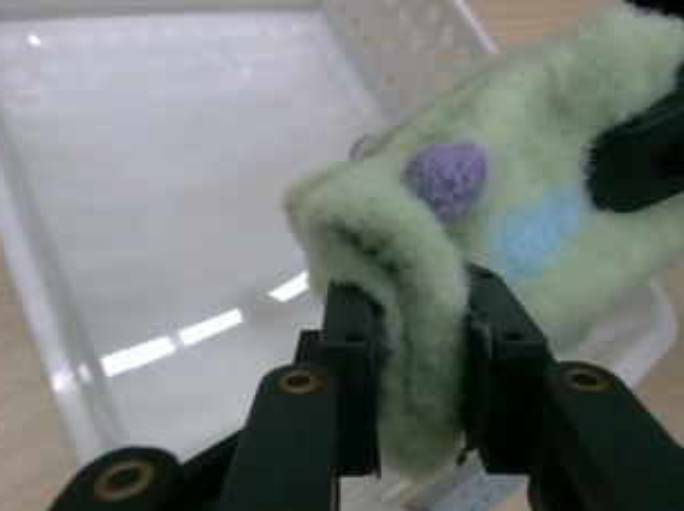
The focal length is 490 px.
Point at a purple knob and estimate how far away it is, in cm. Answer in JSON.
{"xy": [447, 178], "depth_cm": 8.3}
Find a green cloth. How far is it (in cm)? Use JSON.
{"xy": [424, 337], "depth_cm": 8.4}
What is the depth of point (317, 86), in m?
0.292
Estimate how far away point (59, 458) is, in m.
0.166
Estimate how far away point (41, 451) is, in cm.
16.5
